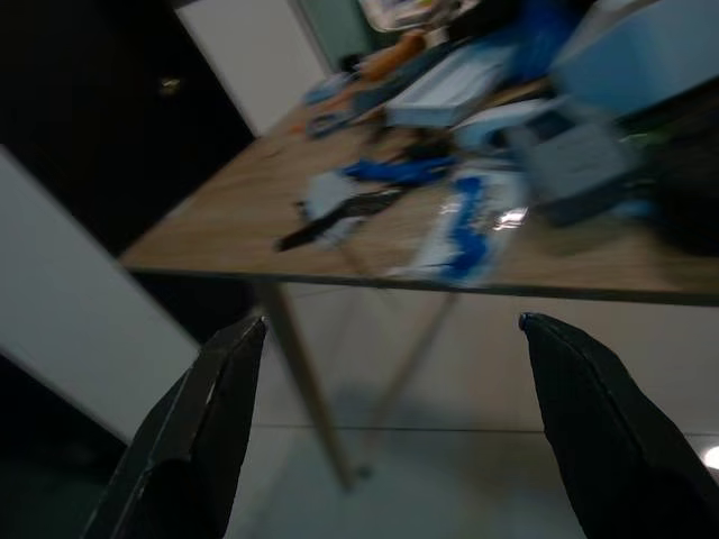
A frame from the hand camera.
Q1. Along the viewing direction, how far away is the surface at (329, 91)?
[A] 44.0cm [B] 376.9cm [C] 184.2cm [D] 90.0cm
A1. D

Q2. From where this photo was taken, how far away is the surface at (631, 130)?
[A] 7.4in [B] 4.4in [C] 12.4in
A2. C

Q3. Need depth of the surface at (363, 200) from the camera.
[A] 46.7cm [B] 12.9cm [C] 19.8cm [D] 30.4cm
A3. A

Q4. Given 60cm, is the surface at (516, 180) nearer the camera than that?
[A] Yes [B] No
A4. A

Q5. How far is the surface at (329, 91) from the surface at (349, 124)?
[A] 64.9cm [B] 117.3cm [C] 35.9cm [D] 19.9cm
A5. D

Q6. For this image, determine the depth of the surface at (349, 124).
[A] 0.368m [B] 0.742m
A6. B

